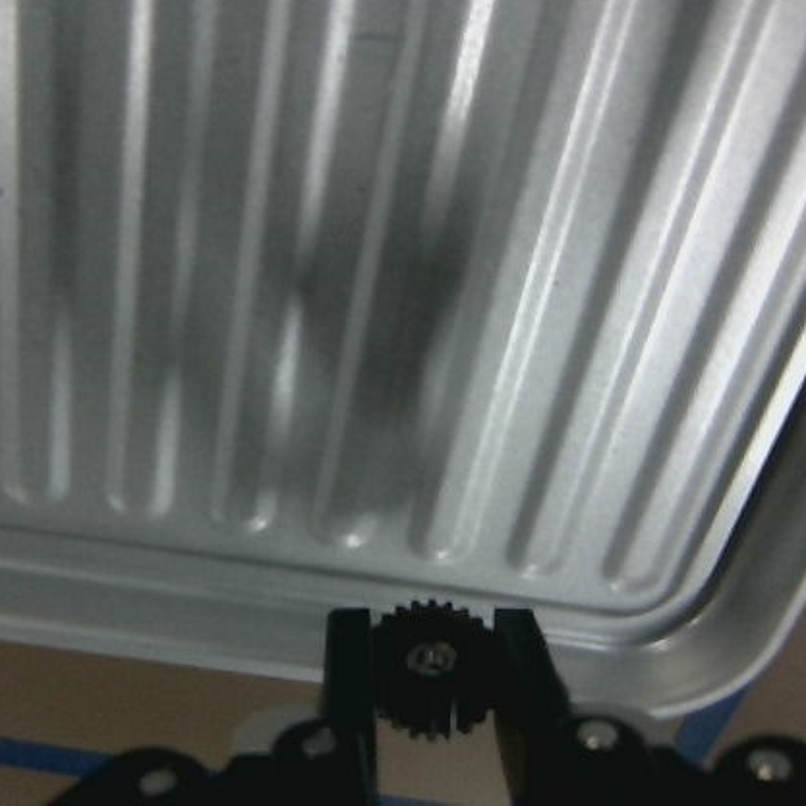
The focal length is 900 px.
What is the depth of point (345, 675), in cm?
13.3
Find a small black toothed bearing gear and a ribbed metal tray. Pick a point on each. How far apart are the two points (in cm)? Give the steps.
Small black toothed bearing gear: pixel (431, 650), depth ≈ 15.3 cm
Ribbed metal tray: pixel (248, 256), depth ≈ 15.4 cm
Difference in the image plane ≈ 7.4 cm
Depth difference = 15.4 − 15.3 = 0.1 cm
Total distance = √(difference in the image plane² + depth difference²) = √(7.4² + 0.1²) = 7.4 cm
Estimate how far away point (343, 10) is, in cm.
13.5
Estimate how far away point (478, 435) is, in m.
0.170
